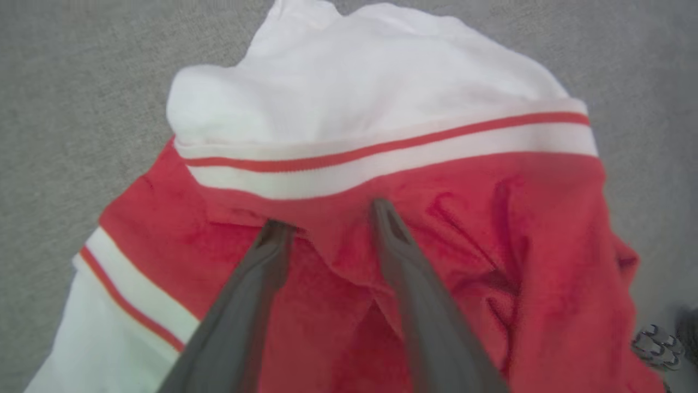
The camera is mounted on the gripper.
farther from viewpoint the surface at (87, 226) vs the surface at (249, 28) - the surface at (249, 28)
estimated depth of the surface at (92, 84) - 119 mm
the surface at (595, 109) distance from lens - 164 mm
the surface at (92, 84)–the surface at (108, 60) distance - 14 mm
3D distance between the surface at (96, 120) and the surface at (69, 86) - 23 mm
